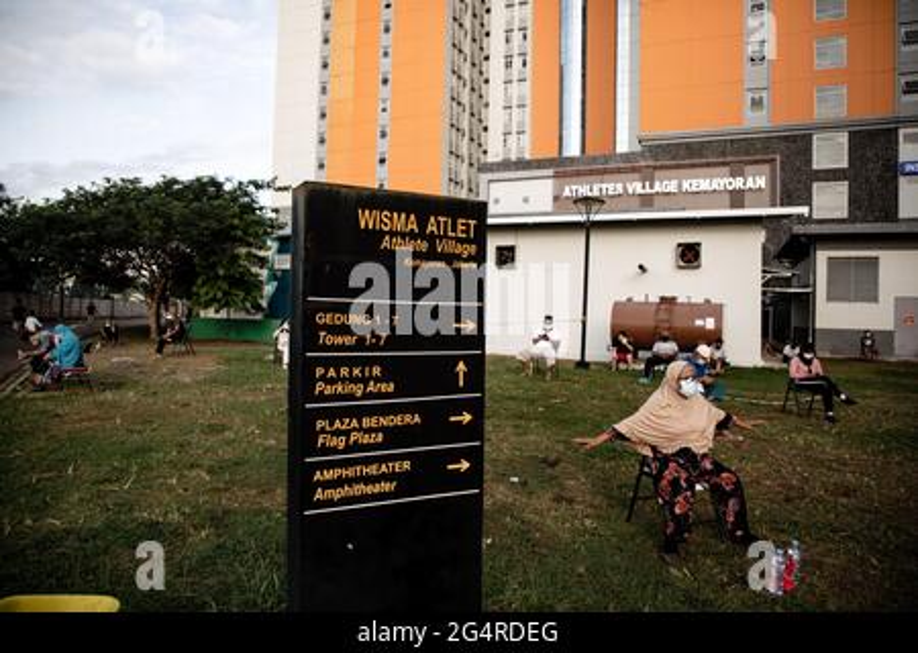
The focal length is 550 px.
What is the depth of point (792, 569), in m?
4.223
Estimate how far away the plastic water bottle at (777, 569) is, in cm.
413.7
